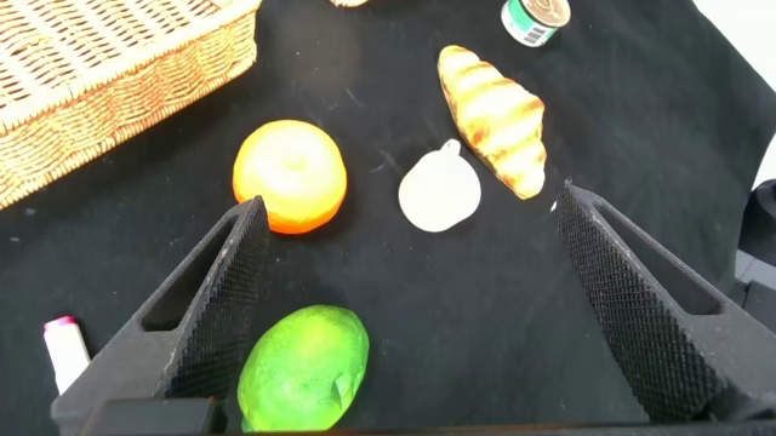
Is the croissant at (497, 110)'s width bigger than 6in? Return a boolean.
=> false
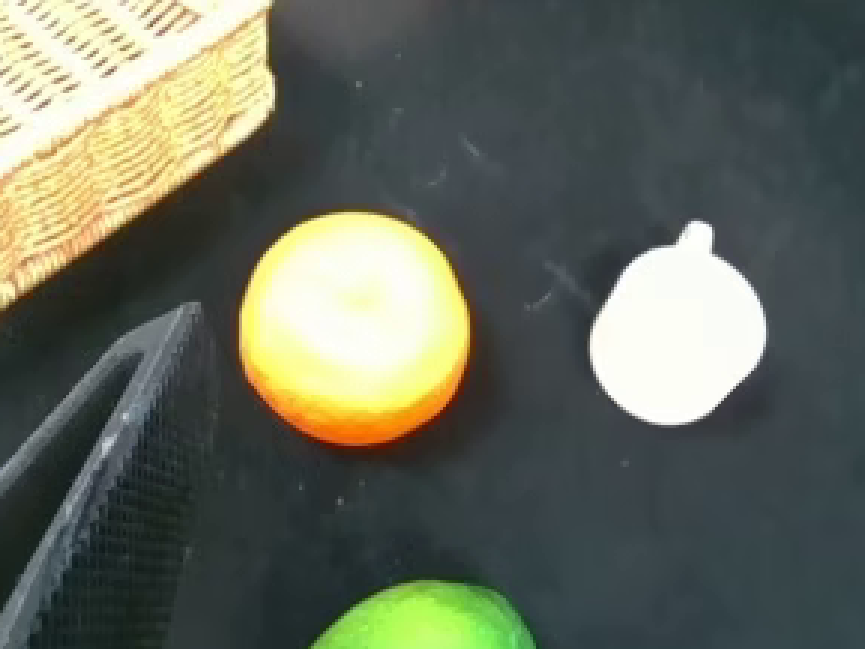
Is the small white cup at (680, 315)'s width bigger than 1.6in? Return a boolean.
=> true
